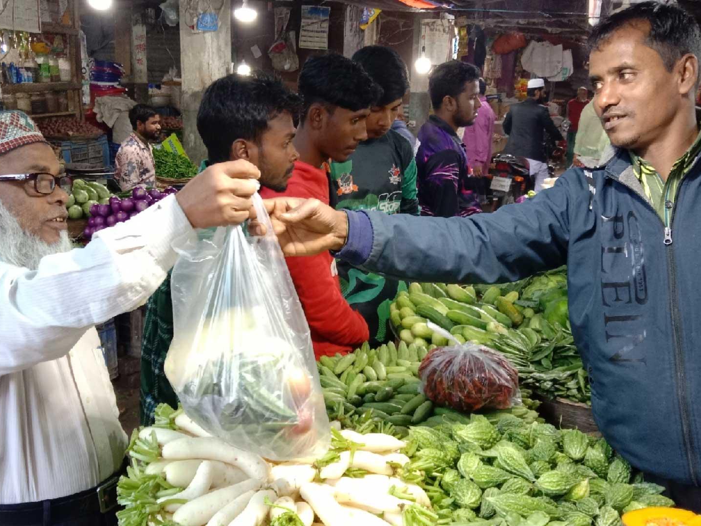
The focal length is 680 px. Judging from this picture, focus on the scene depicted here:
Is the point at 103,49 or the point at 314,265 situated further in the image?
the point at 103,49

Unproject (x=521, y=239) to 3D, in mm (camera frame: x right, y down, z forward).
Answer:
(508, -70, 2025)

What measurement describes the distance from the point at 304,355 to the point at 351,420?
1.92 ft

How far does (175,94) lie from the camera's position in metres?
12.5

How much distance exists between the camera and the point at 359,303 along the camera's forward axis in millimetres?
3614

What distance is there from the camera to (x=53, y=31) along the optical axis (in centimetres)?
895

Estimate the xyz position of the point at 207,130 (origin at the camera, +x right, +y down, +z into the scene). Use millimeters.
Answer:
(-566, -524, 2678)

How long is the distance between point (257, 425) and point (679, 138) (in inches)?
54.4

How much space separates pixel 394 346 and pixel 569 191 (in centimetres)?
140

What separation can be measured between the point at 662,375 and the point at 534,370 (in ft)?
3.74

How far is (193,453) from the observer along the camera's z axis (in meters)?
1.76

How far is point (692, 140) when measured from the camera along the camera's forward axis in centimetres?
191

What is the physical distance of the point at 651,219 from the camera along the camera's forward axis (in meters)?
1.81

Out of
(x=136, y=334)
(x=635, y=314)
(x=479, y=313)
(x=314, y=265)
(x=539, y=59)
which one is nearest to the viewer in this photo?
(x=635, y=314)

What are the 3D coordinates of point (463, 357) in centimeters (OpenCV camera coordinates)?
(41, 35, 249)

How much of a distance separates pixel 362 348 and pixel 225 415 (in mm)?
1443

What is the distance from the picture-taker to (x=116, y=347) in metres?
5.67

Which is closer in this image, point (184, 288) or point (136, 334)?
point (184, 288)

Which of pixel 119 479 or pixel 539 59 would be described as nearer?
pixel 119 479

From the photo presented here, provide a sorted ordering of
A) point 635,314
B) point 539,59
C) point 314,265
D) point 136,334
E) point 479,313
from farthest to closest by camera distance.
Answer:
point 539,59 > point 136,334 > point 479,313 > point 314,265 > point 635,314

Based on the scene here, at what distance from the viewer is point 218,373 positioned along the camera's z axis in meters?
1.59

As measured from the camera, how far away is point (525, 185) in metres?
11.2

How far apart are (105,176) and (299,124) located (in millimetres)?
4277
